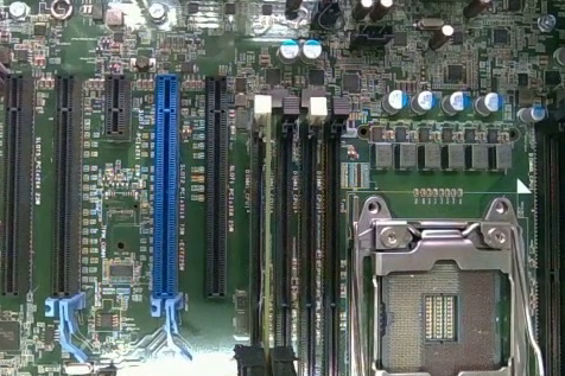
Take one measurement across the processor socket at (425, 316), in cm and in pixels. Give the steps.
Physical span ≈ 7.8 cm
Endpoints: (350, 315), (532, 318)
Apparent span = √((532 - 350)² + (318 - 315)²) = 182 px
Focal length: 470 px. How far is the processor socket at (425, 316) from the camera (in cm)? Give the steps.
Depth = focal length × physical span / apparent span = 470 × 7.8 / 182 = 20.1 cm
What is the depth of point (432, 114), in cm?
20.2
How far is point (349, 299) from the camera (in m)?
0.197
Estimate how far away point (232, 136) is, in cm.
19.8
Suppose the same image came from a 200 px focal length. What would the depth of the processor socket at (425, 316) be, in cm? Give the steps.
Depth = focal length × physical span / apparent span = 200 × 7.8 / 182 = 8.6 cm
